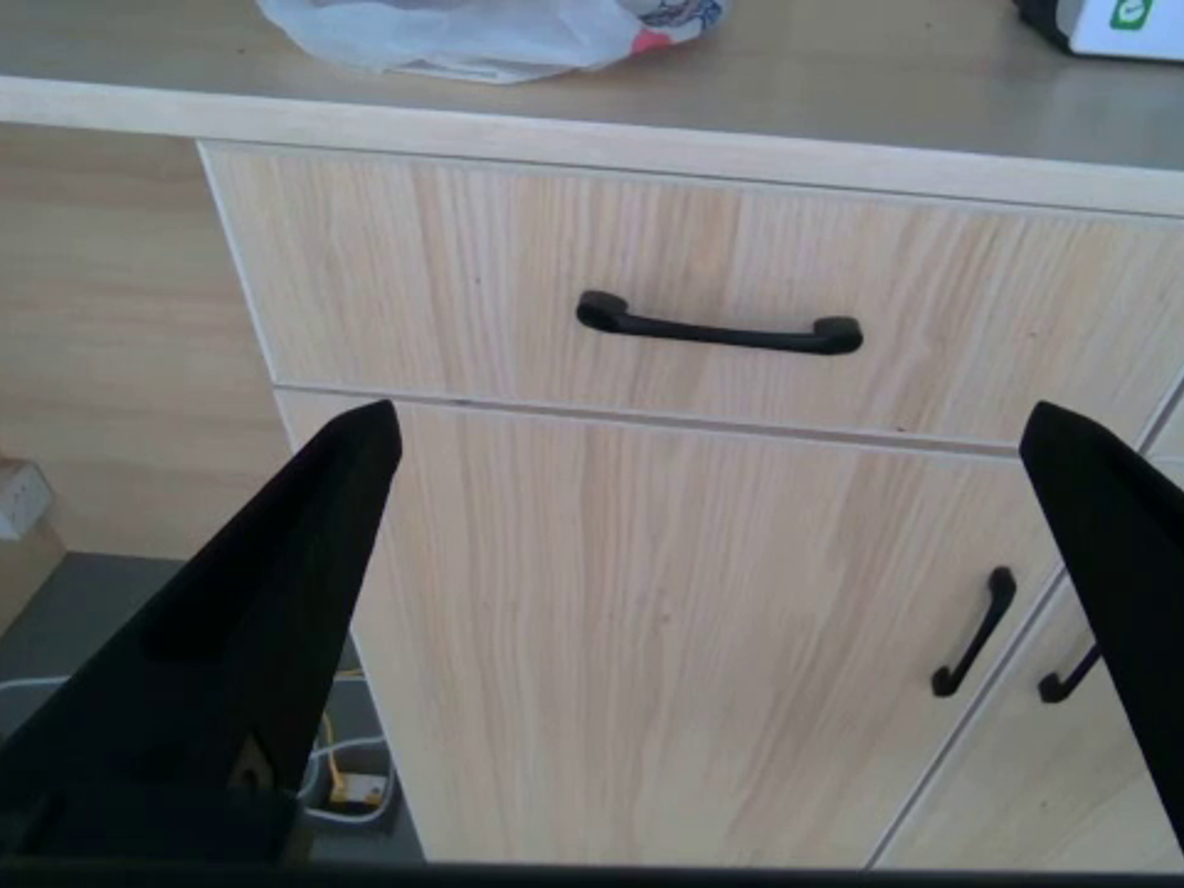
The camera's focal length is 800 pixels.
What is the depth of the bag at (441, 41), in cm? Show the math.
Actual size ~ 16.5 cm
Endpoints: (294, 41), (684, 41)
Size in the image = 684 - 294 = 390 px
Distance from the camera = focal length * actual size / size in the image = 800 * 16.5 / 390 = 33.8 cm
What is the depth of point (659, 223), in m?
0.340
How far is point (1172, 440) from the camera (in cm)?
41.0
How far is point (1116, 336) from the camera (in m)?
0.367
